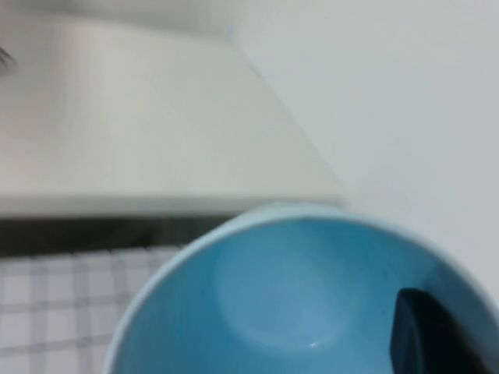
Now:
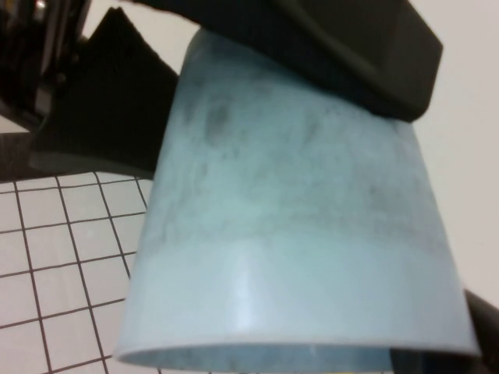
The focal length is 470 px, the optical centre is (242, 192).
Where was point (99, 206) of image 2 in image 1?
[69, 295]
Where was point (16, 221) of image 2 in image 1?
out of view
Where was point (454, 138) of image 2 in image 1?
[441, 239]
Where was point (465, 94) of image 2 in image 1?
[448, 195]
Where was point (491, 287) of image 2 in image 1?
out of view
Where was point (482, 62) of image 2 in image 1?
[462, 164]
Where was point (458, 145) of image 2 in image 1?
[445, 246]
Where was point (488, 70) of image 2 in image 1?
[469, 172]
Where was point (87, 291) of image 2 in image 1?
out of view
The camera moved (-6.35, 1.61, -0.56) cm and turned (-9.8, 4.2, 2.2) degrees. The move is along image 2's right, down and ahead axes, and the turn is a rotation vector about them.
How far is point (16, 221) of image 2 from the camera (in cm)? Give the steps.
In image 1: out of view, so can't triangulate
Estimated depth ≈ 46.5 cm
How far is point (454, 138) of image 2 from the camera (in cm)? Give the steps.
In image 1: (441, 239)
Lens distortion: small
Corrected for the turn = (441, 239) rotated by (9.8, -4.2, -2.2) degrees = (401, 151)
Disparity in x = 401 − 454 = -53 px
Pixels from centre = 401 − 242 = 159 px
Depth = (focal length × move right − pixels from centre × move ahead) ÷ disparity = (470 × (-6.35) − 159 × (-0.56)) ÷ (-53) = (-2984.5 − (-89.04)) ÷ (-53) = -2895.46 ÷ (-53) = 54.6 cm
